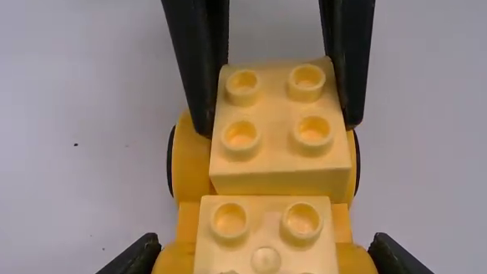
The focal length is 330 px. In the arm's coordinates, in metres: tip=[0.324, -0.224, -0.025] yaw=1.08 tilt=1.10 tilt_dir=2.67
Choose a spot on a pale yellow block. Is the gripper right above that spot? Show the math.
Pale yellow block: pixel (267, 254)
Where the gripper would land: (261, 253)
Error right in the image: about 0.003 m
Error up in the image: about -0.008 m
Image right, in the arm's axes = (cos(yaw), sin(yaw)) = (cos(1.08), sin(1.08)) = (0.471, 0.882)
Image up, in the arm's axes = (-sin(yaw), cos(yaw)) = (-0.882, 0.471)
Move = error right * image right + error up * image up = 0.003 * (0.471, 0.882) + (-0.008) * (-0.882, 0.471) = (0.008, -0.001) m
Goal = tip + move = (0.324, -0.224) + (0.008, -0.001) = (0.332, -0.225) m
Length of the move = sqrt(0.008^2 + (-0.001)^2) = 0.008 m
Lined up (within 0.02 m)? 0.008 < 0.02, so yes
